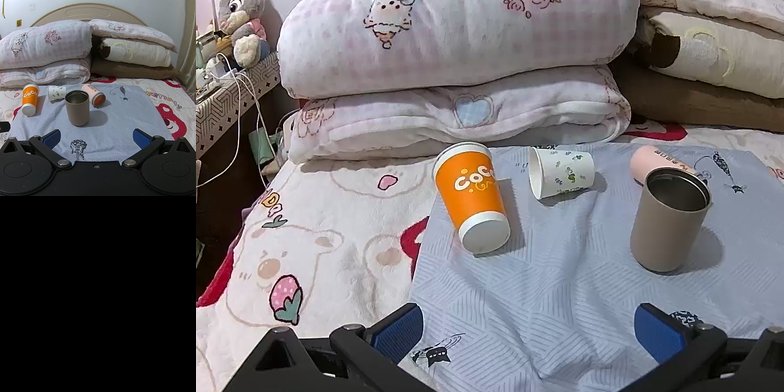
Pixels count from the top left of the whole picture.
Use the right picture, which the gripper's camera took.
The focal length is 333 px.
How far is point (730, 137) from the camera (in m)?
0.63
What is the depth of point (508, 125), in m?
0.53
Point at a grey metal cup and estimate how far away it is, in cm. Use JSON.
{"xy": [669, 218], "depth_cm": 31.3}
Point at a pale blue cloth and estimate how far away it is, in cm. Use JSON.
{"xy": [547, 310], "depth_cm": 33.7}
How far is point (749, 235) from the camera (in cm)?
40.9
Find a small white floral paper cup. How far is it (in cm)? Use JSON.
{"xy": [560, 172], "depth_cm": 43.5}
